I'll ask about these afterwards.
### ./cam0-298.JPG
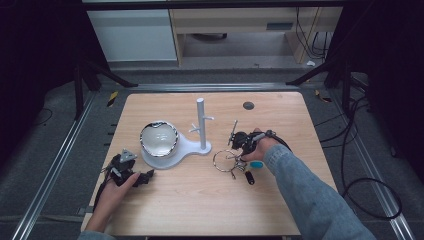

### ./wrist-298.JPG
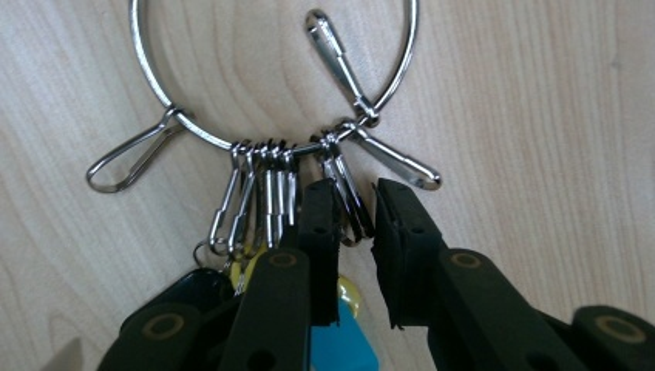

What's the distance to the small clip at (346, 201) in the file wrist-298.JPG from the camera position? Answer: 3.7in
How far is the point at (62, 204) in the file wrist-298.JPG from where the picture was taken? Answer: 4.3in
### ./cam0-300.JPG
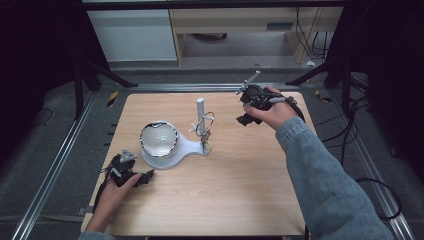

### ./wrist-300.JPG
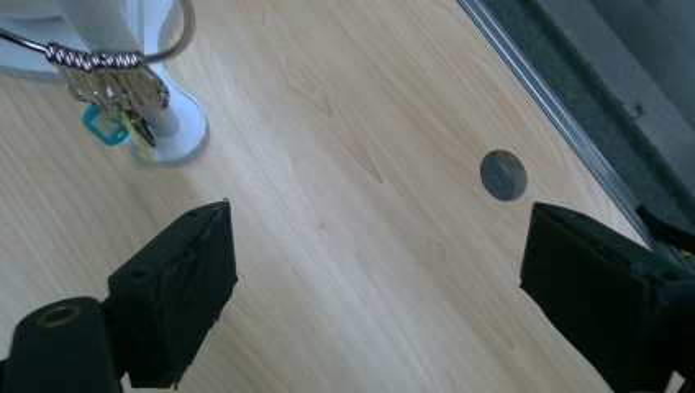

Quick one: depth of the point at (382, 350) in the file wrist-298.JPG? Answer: 5.0in
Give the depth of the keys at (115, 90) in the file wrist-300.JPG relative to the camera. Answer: 7.0in
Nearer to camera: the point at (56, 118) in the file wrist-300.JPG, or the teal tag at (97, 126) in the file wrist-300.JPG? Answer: the teal tag at (97, 126) in the file wrist-300.JPG
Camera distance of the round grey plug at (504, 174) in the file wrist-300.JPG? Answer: 13.2in
